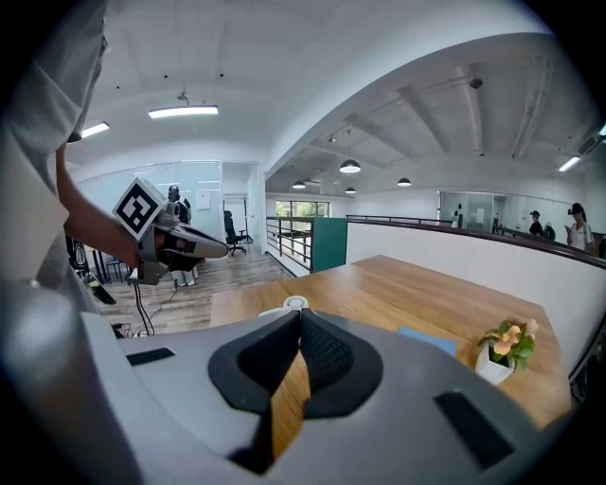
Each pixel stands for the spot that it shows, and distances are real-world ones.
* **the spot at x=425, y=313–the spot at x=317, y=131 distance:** 2.14 metres
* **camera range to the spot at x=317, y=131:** 1.64 metres
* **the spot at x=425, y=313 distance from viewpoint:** 0.34 metres
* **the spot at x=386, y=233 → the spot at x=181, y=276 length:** 2.75 metres
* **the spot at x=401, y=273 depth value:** 0.64 metres
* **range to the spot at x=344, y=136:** 3.88 metres
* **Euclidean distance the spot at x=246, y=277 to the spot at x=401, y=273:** 2.31 metres
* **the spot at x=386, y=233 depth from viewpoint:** 0.89 metres
